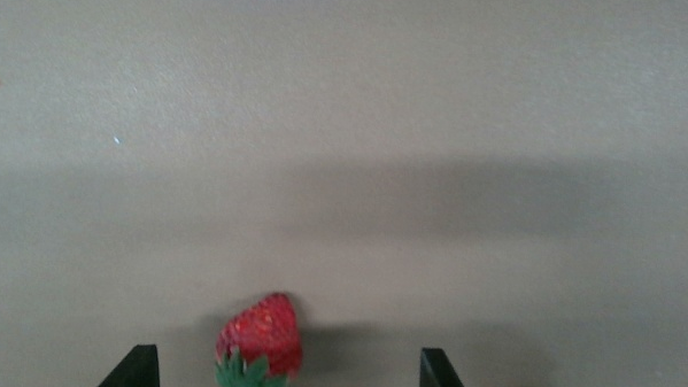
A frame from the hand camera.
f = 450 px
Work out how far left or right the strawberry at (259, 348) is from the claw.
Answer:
1.2 cm left
